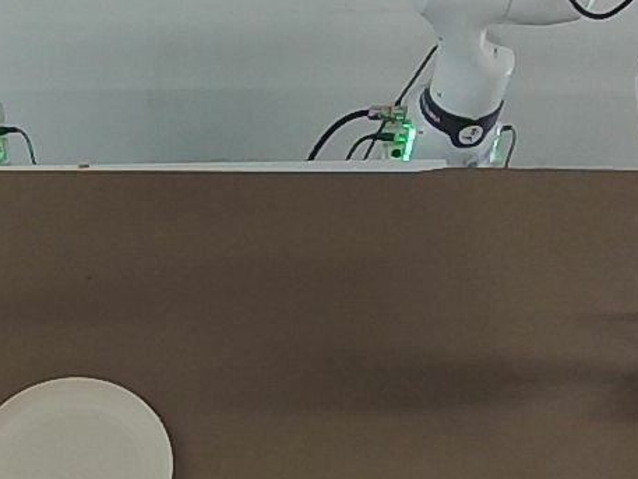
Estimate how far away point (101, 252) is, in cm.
115.2
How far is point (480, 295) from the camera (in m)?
1.118
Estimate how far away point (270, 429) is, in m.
1.002
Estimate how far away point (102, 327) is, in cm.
107.9
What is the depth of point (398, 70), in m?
1.879
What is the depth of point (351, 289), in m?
1.126
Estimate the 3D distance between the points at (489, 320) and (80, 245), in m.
0.546
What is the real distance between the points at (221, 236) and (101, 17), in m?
0.812
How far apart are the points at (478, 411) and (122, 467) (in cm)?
42.5
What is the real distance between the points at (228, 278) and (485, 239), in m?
0.358
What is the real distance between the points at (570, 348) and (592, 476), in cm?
17.9
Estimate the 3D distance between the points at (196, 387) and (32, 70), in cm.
109.7
